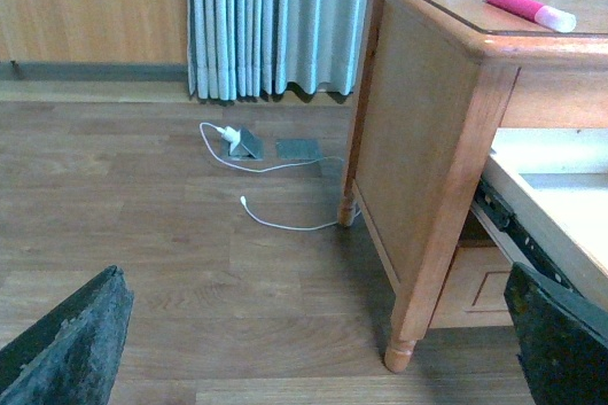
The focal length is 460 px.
Q1. Say the move that gets the fingers lined up with the pink marker near (530, 10).
[a] left by 237 mm, up by 6 mm
[b] right by 237 mm, up by 6 mm
A1. [b] right by 237 mm, up by 6 mm

Q2. How far must I push the gripper forward so the fingertips line up with the pink marker near (530, 10)?
[a] 630 mm
[b] 372 mm
[c] 129 mm
[d] 219 mm
A2. [b] 372 mm

